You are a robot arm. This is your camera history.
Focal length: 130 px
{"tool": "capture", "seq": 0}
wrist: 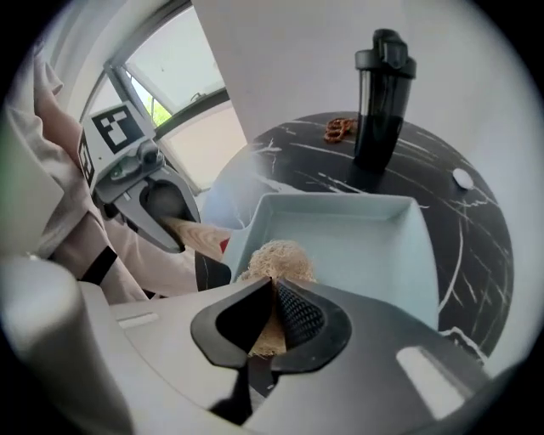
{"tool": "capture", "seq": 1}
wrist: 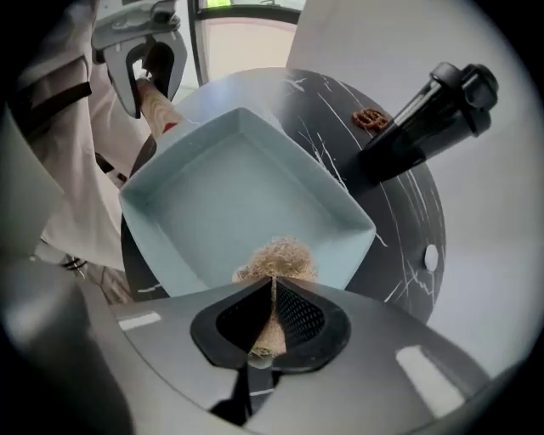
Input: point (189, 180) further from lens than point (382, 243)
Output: No.
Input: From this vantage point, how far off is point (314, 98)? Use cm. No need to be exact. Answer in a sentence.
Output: Point (314, 98) appears at a camera distance of 21 centimeters.
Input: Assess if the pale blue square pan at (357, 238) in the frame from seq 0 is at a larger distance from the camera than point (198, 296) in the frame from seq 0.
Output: Yes.
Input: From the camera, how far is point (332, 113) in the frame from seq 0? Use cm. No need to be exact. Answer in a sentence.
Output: Point (332, 113) in the frame from seq 0 lies at roughly 41 centimeters from the camera.
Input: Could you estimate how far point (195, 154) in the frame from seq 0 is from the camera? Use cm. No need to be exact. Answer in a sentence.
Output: The camera sees point (195, 154) in the frame from seq 0 at a depth of 107 centimeters.
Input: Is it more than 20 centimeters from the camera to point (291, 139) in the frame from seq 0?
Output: Yes.
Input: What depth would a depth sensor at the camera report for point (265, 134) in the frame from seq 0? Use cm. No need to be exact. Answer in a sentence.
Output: Point (265, 134) in the frame from seq 0 has a depth from the camera of 40 centimeters.
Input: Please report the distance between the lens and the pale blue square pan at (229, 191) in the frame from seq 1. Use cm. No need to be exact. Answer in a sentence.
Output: Relative to the camera, the pale blue square pan at (229, 191) in the frame from seq 1 sits at a depth of 13 centimeters.
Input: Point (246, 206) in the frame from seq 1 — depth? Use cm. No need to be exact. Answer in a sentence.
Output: The depth of point (246, 206) in the frame from seq 1 is 13 centimeters.
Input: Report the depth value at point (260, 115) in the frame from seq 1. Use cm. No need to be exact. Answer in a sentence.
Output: The range from the camera to point (260, 115) in the frame from seq 1 is 17 centimeters.
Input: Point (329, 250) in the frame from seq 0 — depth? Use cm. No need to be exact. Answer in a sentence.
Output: The camera sees point (329, 250) in the frame from seq 0 at a depth of 14 centimeters.
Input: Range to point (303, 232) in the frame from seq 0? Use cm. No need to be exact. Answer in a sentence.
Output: Point (303, 232) in the frame from seq 0 lies at roughly 16 centimeters from the camera.
